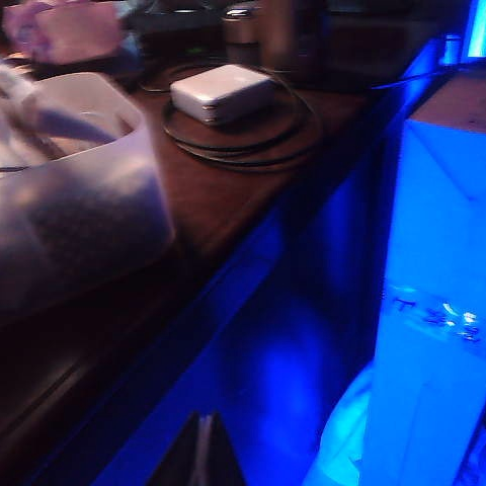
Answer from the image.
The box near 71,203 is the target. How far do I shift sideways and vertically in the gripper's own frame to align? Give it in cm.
Left: 8.9 centimeters, then down: 3.0 centimeters.
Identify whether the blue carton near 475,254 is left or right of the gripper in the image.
Right.
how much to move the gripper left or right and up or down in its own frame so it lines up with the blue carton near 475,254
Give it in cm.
Right: 18.3 centimeters, then down: 11.8 centimeters.
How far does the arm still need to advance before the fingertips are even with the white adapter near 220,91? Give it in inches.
15.5 inches.
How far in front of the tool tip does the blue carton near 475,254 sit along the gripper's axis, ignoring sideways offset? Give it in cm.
24.7 centimeters.
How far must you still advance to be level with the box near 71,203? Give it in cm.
15.7 centimeters.
